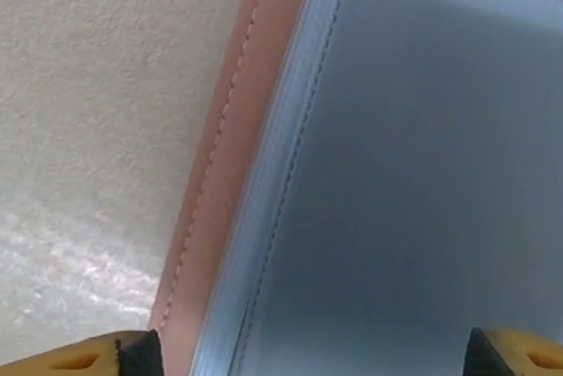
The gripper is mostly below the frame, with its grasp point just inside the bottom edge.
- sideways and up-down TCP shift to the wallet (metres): right: 0.026, up: 0.022
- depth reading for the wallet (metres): 0.111
